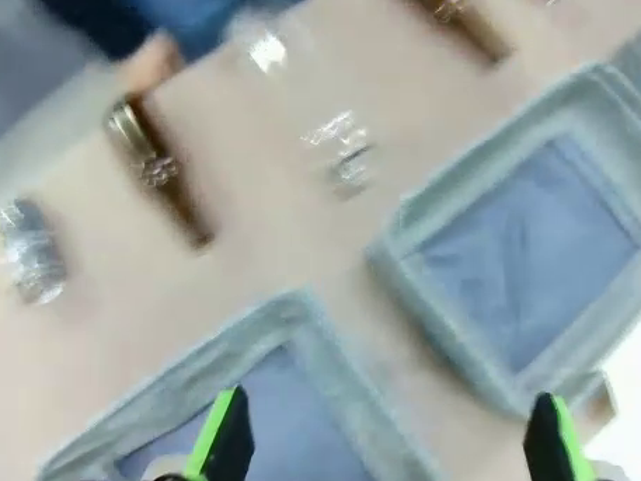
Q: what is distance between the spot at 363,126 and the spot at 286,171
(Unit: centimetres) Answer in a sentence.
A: From the spot at 363,126 to the spot at 286,171 it is 9.7 cm.
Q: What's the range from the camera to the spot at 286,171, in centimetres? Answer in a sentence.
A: The distance from the camera to the spot at 286,171 is 53.0 cm.
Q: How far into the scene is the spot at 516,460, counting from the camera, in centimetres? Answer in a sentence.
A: In this image, the depth of the spot at 516,460 is roughly 42.3 cm.
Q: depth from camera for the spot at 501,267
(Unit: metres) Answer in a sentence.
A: The depth of the spot at 501,267 is 0.482 m.
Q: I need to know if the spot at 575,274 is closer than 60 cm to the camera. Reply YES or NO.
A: YES
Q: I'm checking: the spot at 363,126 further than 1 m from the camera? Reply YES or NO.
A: NO
